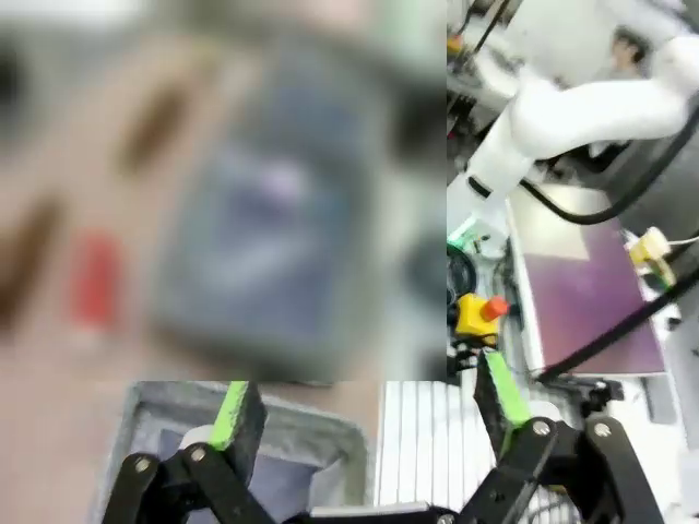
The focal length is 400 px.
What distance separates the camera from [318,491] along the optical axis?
0.35m

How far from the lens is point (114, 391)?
13.39 inches

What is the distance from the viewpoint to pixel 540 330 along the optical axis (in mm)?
752

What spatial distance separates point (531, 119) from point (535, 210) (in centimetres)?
44.7

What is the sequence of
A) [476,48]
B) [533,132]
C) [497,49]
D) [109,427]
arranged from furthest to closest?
1. [497,49]
2. [476,48]
3. [533,132]
4. [109,427]

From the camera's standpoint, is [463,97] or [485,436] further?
[463,97]

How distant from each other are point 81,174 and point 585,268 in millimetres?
1051

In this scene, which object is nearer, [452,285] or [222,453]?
[222,453]

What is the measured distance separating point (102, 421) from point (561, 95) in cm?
80.2

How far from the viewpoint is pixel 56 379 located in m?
0.32

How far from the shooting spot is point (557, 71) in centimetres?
298.1

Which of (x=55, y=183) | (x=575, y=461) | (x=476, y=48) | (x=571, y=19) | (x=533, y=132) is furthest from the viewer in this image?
(x=571, y=19)

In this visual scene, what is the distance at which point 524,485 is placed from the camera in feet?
0.25

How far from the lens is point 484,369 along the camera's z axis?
0.436 ft

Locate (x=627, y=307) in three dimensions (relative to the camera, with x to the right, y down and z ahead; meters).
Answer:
(0.670, 0.095, 0.790)

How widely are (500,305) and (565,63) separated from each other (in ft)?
11.16

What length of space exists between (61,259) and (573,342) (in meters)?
0.90

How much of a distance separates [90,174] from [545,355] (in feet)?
2.81

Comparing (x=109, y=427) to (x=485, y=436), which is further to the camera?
(x=485, y=436)

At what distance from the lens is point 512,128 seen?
2.122ft

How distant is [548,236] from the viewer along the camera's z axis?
36.42 inches

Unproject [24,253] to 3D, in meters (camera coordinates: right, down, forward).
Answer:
(-0.396, -0.017, 0.366)

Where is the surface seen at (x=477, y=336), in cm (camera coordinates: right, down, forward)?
(23.9, 12.8, 70.6)
